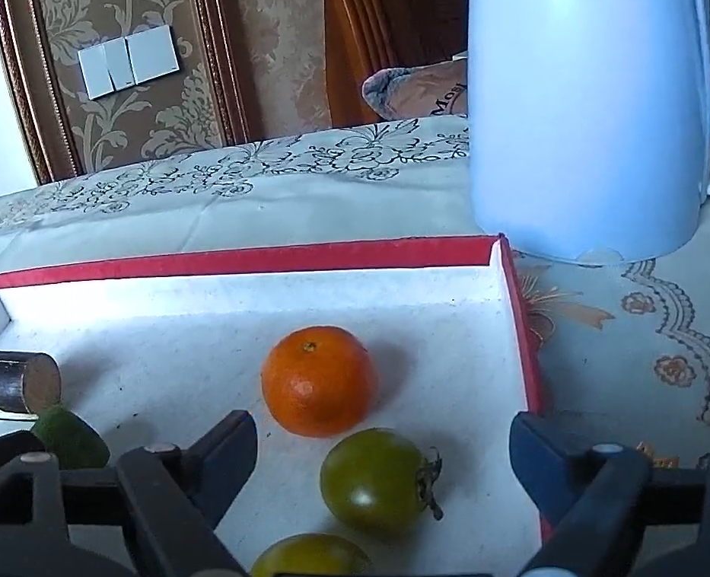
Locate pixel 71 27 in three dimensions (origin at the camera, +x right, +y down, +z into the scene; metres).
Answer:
(-0.479, -0.433, 0.792)

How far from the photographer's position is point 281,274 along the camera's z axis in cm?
27.9

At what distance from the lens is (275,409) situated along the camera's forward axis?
204 millimetres

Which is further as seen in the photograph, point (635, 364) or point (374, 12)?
point (374, 12)

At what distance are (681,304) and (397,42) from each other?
1.023m

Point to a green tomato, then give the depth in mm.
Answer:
(377, 479), 156 mm

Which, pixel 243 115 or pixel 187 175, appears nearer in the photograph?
pixel 187 175

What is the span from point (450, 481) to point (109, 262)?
0.727 ft

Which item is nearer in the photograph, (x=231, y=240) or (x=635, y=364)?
(x=635, y=364)

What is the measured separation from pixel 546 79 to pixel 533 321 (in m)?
0.124

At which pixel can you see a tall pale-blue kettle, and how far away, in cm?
(596, 52), 24.7 cm

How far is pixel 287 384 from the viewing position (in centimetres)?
19.8

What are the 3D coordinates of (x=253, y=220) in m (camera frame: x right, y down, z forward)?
(-0.073, -0.049, 0.401)

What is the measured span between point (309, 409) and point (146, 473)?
0.374 feet

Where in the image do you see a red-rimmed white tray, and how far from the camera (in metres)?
[246,261], 0.283 metres

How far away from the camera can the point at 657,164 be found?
0.266m

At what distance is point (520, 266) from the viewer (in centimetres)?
29.5

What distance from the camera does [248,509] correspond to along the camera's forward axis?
187 millimetres

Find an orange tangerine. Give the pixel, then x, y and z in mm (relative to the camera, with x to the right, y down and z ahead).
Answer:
[319,380], at (-13, 32, 195)

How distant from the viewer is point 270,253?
28.0 centimetres

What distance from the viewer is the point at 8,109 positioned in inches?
30.74
